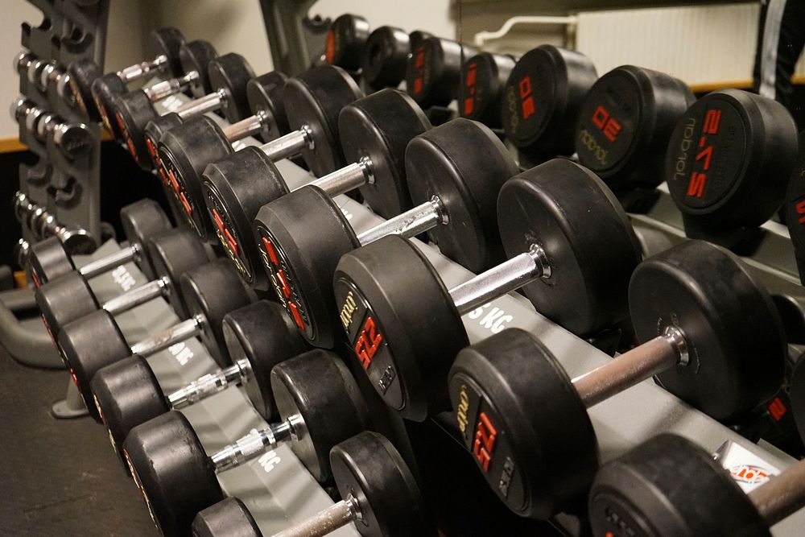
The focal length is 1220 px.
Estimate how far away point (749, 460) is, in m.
1.04
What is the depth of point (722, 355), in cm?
105.4
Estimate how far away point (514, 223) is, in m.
1.22
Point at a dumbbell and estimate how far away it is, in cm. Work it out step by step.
Location: (678, 349)
Edge pixels: (470, 451), (769, 299)
Span in pixels = sqrt((769 - 470)^2 + (451 - 299)^2) = 335 px
Real span ≈ 28.9 cm
Distance = focal length * real span / span in pixels = 1220 * 28.9 / 335 = 105.2 cm
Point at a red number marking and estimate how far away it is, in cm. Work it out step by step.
Location: (368, 343)
Edge pixels: (363, 368), (372, 318)
Span in pixels = sqrt((372 - 363)^2 + (368 - 318)^2) = 51 px
Real span ≈ 4.8 cm
Distance = focal length * real span / span in pixels = 1220 * 4.8 / 51 = 114.8 cm
